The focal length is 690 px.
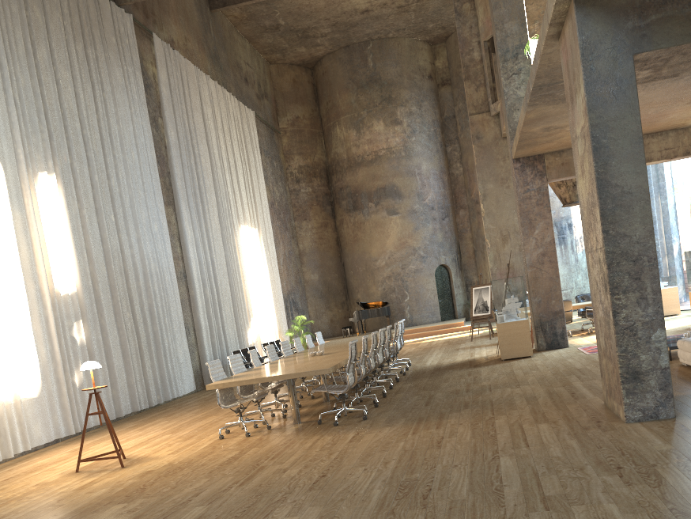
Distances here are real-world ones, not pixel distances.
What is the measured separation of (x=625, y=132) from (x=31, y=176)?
9.24m

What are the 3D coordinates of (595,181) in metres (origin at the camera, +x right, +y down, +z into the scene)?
(2.26, -0.70, 6.38)

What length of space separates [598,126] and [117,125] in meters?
11.2

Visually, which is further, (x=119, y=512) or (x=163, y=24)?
(x=163, y=24)

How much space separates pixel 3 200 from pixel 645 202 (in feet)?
29.8

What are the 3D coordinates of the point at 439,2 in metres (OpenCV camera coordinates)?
(3.33, -8.94, 25.96)

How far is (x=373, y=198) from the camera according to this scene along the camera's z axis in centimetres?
2822

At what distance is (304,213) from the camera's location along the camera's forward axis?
29175mm

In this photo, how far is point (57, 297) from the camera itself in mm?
11675

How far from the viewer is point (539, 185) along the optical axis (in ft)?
45.7

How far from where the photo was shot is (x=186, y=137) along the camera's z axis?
61.2 feet

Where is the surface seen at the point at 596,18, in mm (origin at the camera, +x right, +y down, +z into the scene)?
(2219, -2101, 6432)

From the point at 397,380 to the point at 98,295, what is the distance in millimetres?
5667

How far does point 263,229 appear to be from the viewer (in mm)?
23964

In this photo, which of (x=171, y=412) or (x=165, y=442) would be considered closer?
(x=165, y=442)

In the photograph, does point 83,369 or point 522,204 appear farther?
point 522,204

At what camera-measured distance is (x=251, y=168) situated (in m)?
23.9

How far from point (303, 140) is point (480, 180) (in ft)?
34.8

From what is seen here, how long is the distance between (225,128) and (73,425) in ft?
41.1

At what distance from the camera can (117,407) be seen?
12.7 meters

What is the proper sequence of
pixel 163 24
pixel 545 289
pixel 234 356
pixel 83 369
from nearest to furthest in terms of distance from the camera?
1. pixel 83 369
2. pixel 234 356
3. pixel 545 289
4. pixel 163 24

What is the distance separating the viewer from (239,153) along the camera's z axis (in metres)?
22.7

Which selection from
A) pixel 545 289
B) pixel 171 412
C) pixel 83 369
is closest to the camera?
pixel 83 369
